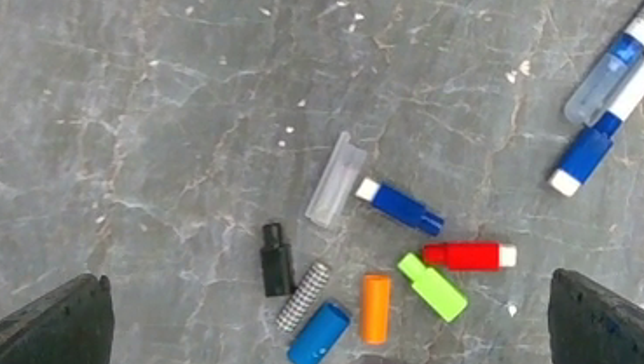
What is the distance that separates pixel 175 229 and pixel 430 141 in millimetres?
128

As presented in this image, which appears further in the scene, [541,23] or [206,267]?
[206,267]

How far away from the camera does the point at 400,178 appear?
34.8 centimetres

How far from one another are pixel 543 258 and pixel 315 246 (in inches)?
4.15

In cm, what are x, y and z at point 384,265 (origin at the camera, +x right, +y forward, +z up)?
(3.0, 35.1, -3.9)

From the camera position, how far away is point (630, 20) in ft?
1.09

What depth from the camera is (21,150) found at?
37.1 cm

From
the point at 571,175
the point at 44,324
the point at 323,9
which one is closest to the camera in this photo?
the point at 44,324

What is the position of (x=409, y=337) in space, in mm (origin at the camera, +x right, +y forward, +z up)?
(41, 351, -73)

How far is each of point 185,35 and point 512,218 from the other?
17.4 centimetres

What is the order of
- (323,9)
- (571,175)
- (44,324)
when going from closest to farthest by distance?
(44,324)
(571,175)
(323,9)

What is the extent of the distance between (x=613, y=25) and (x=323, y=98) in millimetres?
134

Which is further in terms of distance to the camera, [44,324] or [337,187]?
[337,187]

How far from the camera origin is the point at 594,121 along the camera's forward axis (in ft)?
1.09

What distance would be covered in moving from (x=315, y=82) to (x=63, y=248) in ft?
0.48

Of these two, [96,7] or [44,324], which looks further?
[96,7]

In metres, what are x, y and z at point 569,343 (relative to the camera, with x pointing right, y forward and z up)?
(0.044, 0.132, -0.029)

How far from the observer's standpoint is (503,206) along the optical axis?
0.34 meters

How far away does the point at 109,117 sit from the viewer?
364 millimetres

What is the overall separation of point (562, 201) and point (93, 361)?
0.25 meters

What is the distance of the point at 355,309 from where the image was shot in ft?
1.16

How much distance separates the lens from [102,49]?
1.191ft

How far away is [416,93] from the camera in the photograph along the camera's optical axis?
0.34 meters
